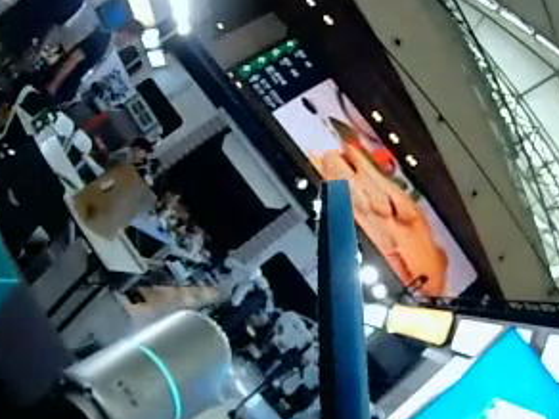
Comparing point <464, 148> with point <180, 351>, the object at greater depth is point <464, 148>.
Comparing point <414, 175> and point <556, 144>, the smaller distance from the camera belongs to point <556, 144>.
In the real scene, point <180, 351> and point <380, 104> are separated by 6.78 metres, point to point.
The camera sees point <284, 215> at a depth of 6.21 metres.
Straight-line distance, point <402, 125> to point <556, 144>: 2.49 metres.
